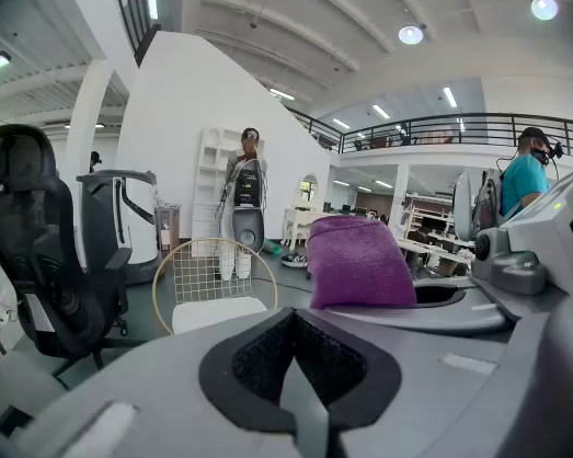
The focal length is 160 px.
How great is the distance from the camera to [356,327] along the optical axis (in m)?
0.078

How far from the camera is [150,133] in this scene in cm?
180.1

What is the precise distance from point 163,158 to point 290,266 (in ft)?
8.039

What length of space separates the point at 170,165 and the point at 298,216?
7.323ft

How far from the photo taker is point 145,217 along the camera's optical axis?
1.229 meters

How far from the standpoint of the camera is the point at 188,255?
81.52 inches

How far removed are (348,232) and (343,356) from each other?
0.281 ft

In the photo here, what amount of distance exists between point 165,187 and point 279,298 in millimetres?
2215

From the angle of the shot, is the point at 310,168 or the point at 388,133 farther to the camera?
the point at 388,133

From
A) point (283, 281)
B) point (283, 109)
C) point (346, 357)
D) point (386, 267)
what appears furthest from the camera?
point (283, 109)

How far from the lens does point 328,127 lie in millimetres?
4963

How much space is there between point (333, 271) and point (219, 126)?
286.9 centimetres

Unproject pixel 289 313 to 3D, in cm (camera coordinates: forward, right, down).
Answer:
(9.7, 0.2, 5.3)

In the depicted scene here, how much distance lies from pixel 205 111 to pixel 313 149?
85.39 inches

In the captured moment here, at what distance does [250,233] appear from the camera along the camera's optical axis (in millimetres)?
1566

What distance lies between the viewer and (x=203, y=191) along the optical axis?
7.584 feet

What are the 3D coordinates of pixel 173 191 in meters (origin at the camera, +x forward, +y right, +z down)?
(2.175, -1.684, -0.561)

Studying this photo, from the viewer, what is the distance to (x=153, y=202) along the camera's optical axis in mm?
1353

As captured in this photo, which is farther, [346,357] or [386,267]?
[386,267]

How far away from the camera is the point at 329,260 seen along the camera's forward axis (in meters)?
0.119

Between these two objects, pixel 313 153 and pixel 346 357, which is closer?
pixel 346 357

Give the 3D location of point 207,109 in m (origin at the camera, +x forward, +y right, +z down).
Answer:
(2.065, -1.211, -1.827)

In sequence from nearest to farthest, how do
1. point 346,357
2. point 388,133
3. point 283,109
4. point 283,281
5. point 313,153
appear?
1. point 346,357
2. point 283,281
3. point 283,109
4. point 313,153
5. point 388,133
